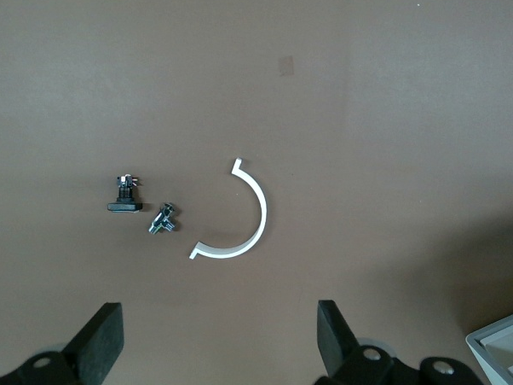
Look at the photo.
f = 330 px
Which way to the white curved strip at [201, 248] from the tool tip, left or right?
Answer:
Left!
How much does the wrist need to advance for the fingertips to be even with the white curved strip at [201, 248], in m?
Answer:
0.410 meters along the approach axis.
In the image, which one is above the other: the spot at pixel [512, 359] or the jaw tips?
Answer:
The jaw tips appear above the spot at pixel [512, 359] in the image.
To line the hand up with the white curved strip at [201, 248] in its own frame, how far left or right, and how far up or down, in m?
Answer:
The gripper should go 0.063 meters left and 0.088 meters down.
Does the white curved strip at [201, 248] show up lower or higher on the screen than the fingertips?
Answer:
The white curved strip at [201, 248] is higher in the picture.
